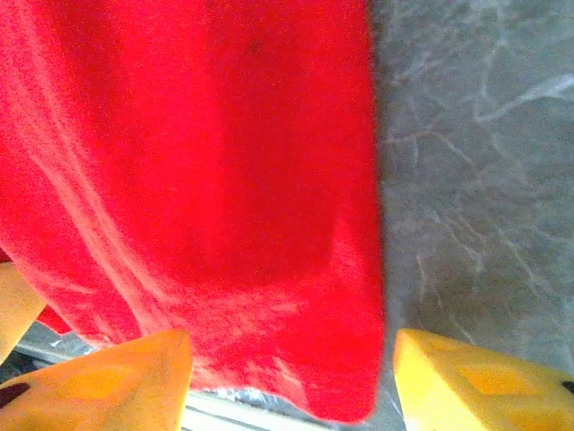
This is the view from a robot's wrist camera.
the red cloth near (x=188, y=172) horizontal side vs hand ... Left
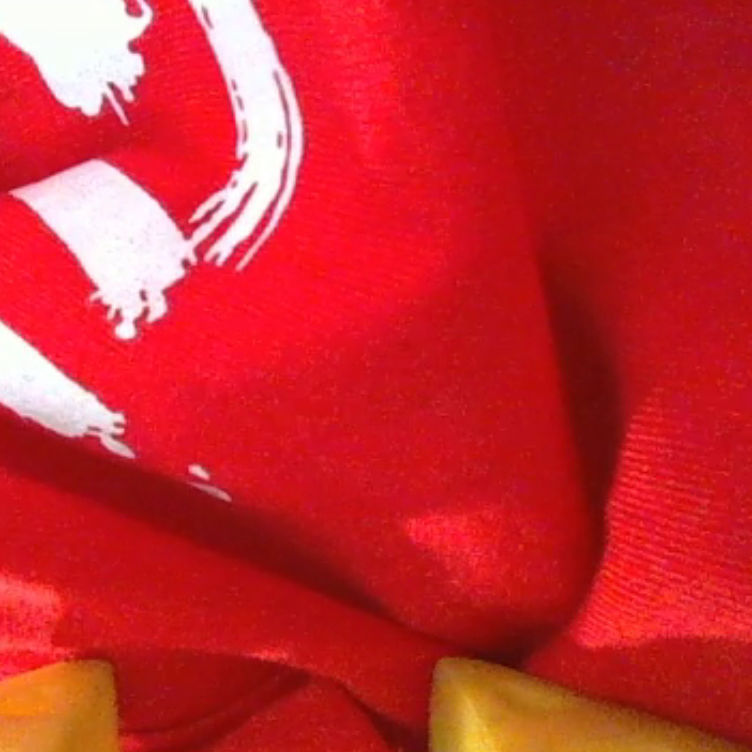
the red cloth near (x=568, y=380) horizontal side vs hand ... Right
